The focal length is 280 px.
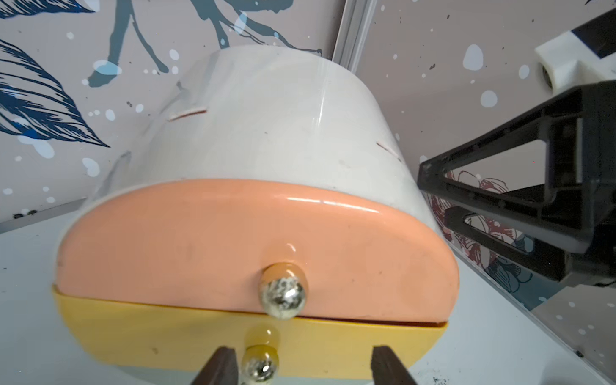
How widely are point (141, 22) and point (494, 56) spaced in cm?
48.3

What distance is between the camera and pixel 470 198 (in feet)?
0.487

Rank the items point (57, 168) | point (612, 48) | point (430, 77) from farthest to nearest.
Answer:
1. point (430, 77)
2. point (57, 168)
3. point (612, 48)

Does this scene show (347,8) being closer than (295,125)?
No

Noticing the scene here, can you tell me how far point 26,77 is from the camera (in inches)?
12.68

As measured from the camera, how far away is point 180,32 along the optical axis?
40.5cm

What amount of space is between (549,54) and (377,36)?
1.337 feet

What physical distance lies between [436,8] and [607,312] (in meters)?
0.485

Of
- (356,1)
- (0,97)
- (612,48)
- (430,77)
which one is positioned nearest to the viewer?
(612,48)

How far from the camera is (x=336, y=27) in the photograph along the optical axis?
0.591 m

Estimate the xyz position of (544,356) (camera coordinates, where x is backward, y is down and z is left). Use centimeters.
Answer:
(-37.2, 20.1, -30.9)

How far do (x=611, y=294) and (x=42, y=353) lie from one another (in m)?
0.682

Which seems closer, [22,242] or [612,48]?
[612,48]

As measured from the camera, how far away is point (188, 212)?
3.02 inches

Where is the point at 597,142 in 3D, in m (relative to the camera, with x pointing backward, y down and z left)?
(-0.114, -0.019, -0.115)

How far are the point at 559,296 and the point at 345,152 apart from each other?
53.4 centimetres

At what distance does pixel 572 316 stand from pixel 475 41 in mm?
418

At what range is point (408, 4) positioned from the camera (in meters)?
0.478

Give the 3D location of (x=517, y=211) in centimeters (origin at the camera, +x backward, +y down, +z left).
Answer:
(-13.0, 0.8, -9.5)

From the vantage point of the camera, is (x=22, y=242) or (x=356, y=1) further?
(x=356, y=1)

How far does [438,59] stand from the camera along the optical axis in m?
0.469

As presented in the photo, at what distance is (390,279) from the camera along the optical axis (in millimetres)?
92

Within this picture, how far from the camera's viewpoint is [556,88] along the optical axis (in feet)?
0.590
